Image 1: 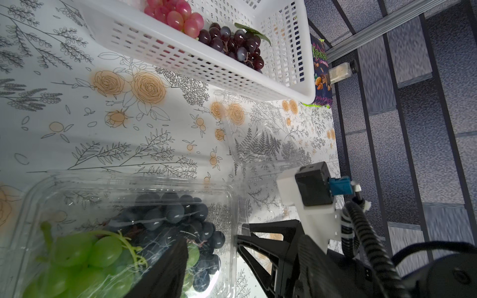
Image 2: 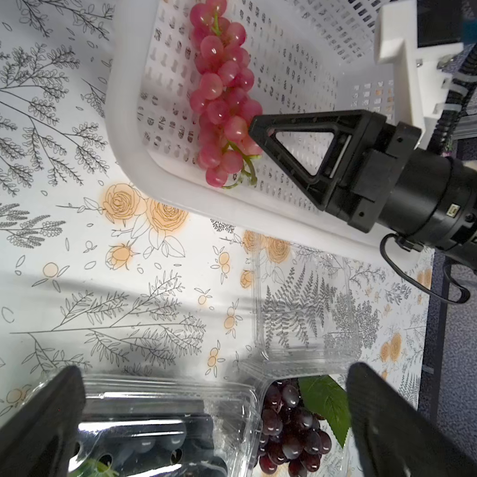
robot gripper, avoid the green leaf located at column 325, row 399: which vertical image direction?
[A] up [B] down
[A] up

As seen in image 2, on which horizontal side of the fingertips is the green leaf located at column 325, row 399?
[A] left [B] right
[B] right

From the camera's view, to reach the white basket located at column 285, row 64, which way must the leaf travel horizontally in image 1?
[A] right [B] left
[A] right

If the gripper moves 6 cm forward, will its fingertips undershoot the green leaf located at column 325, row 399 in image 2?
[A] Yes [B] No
[A] Yes

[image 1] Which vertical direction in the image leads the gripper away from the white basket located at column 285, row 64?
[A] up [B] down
[B] down

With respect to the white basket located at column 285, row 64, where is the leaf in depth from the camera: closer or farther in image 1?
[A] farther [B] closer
[B] closer

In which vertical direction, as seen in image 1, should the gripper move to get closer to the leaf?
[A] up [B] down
[A] up

